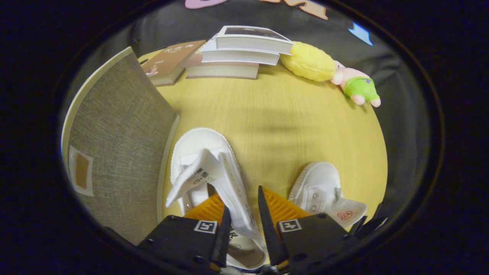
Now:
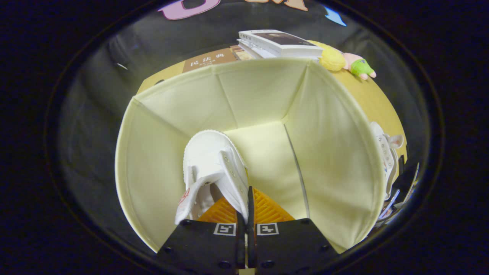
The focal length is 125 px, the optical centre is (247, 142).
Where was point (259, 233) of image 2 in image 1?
on the gripper
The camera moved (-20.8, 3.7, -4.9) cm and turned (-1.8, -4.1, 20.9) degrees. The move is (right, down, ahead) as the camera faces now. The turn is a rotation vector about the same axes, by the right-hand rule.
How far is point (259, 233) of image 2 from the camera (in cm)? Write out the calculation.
Same point in image 1: it moves with the camera, so can't triangulate
Depth ~ 5.4 cm
